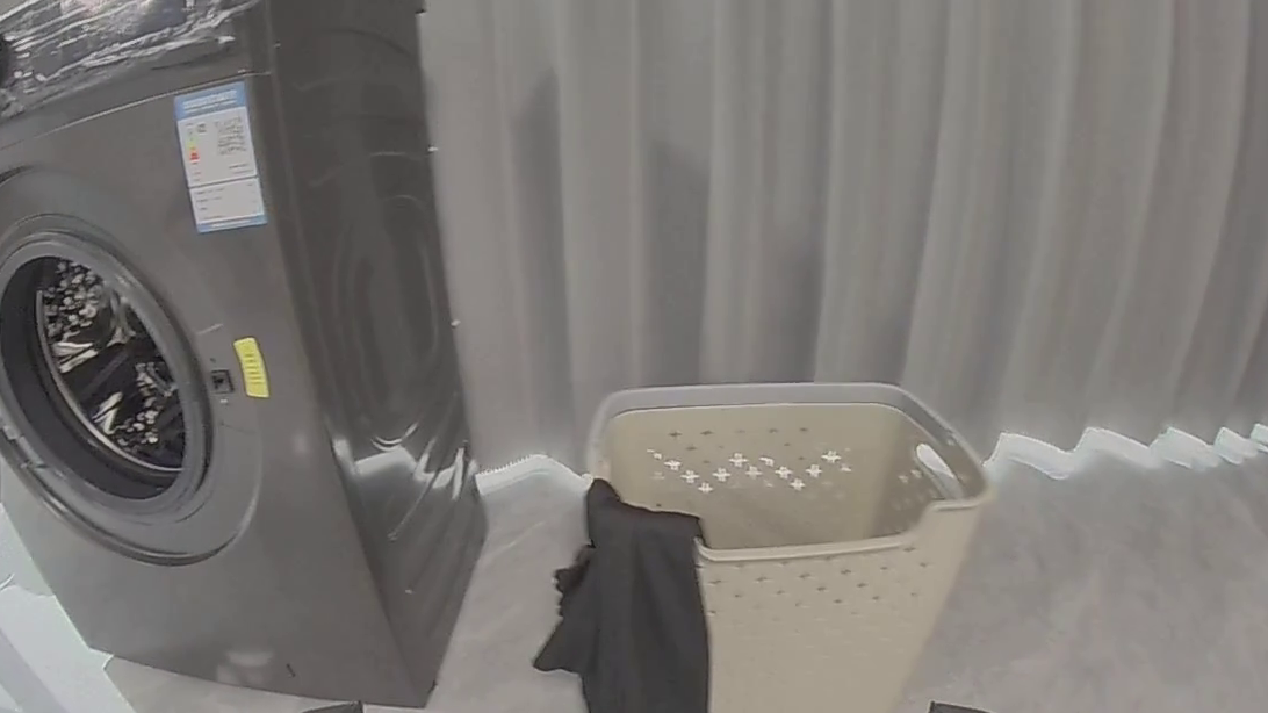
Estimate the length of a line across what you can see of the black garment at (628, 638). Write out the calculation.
Physical size: about 13.6 cm
Edge pixels: (560, 621), (709, 658)
Apparent size = sqrt((709 - 560)^2 + (658 - 621)^2) = 154 px
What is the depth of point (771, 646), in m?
0.55
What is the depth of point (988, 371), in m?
1.05
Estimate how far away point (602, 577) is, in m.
0.49
